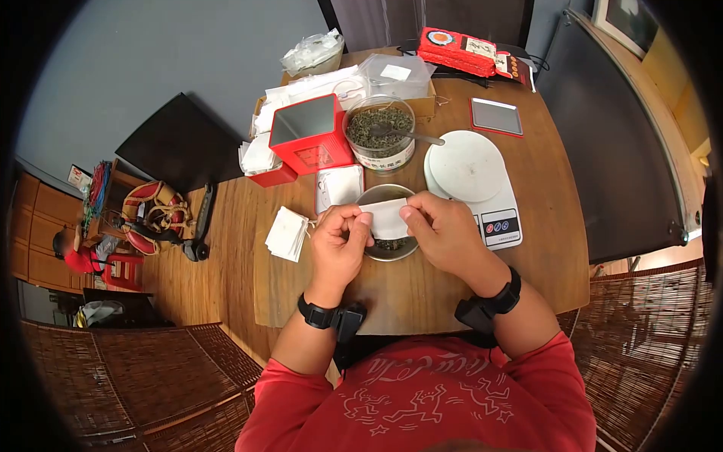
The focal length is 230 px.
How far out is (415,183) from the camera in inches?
16.07

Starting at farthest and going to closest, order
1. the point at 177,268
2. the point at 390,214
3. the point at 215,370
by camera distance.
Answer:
the point at 177,268 > the point at 215,370 > the point at 390,214

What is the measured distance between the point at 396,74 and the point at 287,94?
23.9cm

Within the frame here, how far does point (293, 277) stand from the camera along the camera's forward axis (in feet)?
1.36

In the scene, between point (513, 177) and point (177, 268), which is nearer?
point (513, 177)

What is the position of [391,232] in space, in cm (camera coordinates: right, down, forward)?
(4.3, 0.9, 32.7)

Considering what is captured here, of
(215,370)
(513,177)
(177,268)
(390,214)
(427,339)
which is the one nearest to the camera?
(390,214)

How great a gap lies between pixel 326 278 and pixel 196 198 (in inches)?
69.21

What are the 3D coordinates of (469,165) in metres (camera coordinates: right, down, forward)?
(0.183, -0.103, 0.357)

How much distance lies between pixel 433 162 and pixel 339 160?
0.552 ft

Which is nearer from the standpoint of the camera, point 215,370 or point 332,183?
point 332,183

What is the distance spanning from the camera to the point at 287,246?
1.331 ft

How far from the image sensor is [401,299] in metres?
0.37

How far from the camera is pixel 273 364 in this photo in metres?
0.32

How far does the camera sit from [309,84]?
0.43 m

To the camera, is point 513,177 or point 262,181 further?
point 262,181

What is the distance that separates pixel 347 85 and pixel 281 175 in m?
0.23

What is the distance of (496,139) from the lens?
1.269ft

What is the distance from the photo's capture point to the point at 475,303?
0.27m

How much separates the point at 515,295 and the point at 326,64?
1.879 ft

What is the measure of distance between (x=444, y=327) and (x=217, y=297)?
1435mm

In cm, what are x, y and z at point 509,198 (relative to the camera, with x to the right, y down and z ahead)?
(25.4, -4.7, 34.0)

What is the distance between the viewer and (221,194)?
1416 mm
